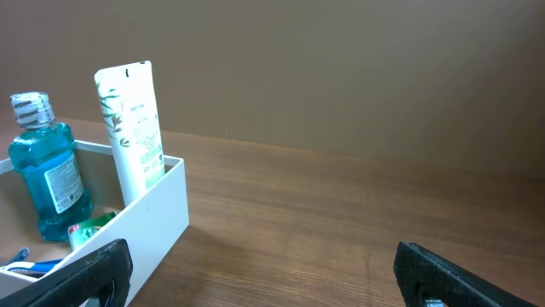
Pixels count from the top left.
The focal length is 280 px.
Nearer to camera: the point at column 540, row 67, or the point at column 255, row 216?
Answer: the point at column 255, row 216
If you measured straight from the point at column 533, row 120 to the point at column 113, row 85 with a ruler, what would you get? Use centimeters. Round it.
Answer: 69 centimeters
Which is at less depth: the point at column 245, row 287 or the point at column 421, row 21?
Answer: the point at column 245, row 287
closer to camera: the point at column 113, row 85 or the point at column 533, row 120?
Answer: the point at column 113, row 85
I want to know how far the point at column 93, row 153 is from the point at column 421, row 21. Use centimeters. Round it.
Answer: 56 centimeters
